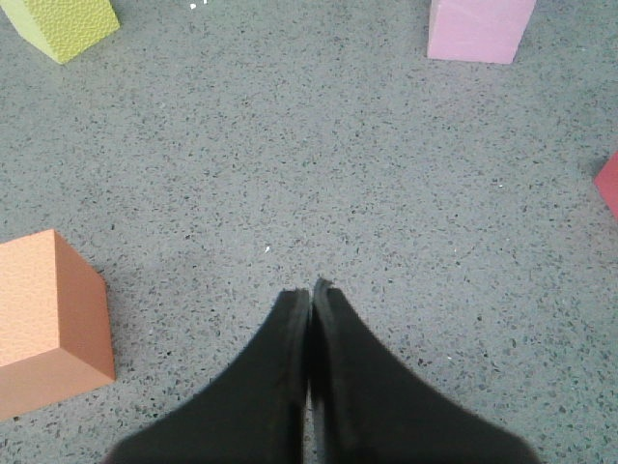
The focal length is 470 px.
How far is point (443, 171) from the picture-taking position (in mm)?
309

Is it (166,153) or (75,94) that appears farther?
(75,94)

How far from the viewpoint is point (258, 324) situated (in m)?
0.26

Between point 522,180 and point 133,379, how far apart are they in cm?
25.6

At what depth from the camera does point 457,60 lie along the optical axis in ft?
1.19

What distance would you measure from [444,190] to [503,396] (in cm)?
12.3

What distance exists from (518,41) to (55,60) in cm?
35.5

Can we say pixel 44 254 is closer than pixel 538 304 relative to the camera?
Yes

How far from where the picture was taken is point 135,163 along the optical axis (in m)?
0.32

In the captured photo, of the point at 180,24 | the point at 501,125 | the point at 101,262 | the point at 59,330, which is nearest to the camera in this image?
the point at 59,330

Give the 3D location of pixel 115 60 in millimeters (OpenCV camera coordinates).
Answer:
(-156, -120, 382)

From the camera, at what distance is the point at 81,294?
23.6 centimetres

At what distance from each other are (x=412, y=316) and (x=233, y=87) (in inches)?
8.44

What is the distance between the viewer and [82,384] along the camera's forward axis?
23.4 cm

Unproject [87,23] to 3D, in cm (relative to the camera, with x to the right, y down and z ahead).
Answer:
(-17.7, -14.8, 37.9)

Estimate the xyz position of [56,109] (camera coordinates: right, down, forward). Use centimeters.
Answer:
(-18.9, -7.5, 35.5)

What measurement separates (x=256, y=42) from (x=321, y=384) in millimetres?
342

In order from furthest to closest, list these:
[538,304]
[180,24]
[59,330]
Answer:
[180,24]
[538,304]
[59,330]

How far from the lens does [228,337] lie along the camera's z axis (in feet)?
0.84

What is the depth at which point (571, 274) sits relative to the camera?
0.874 ft

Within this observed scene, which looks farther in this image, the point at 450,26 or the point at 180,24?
the point at 180,24

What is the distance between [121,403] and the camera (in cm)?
24.0

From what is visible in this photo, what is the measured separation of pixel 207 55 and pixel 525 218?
0.27m
